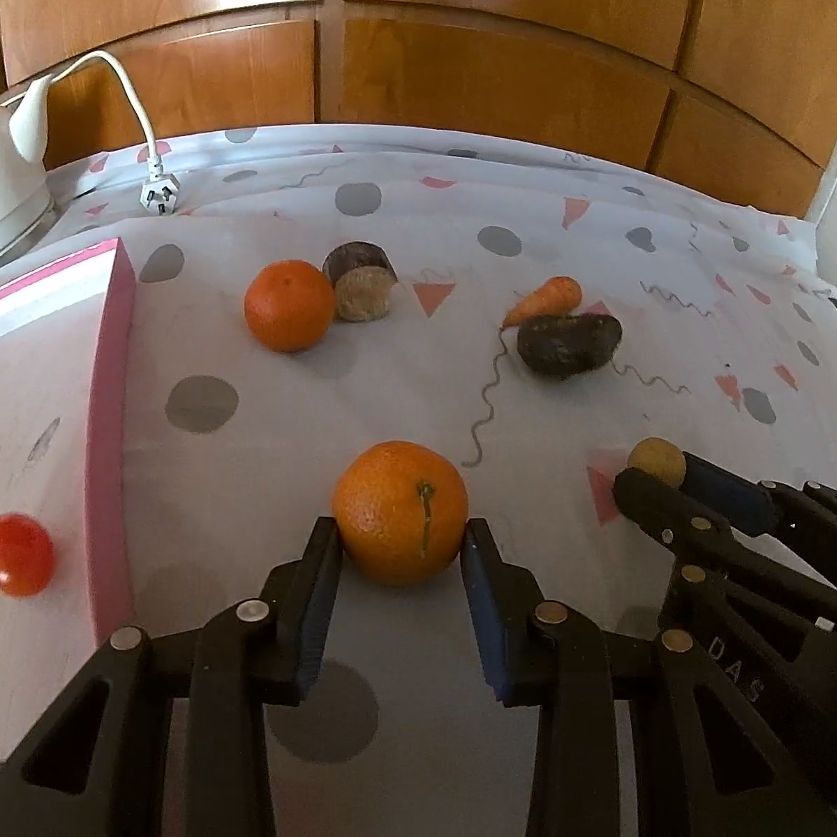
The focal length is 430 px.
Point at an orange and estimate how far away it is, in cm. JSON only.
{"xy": [401, 501], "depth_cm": 10.6}
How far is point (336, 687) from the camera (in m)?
0.101
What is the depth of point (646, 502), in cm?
12.8
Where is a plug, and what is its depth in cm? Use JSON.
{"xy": [160, 189], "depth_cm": 25.7}
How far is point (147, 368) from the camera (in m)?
0.165
